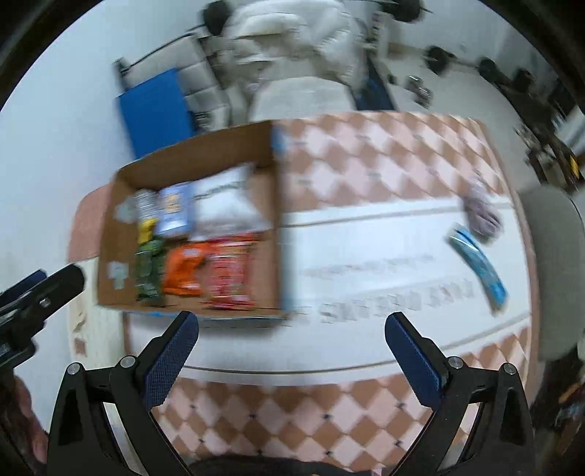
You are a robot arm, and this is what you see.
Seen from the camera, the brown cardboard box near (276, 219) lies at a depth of 34.4 centimeters.
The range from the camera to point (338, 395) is 27.9 centimeters.
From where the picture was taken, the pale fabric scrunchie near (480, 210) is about 27.4 centimeters away.
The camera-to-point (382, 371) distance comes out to 27.7 centimeters.
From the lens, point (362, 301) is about 30.8 centimeters away.
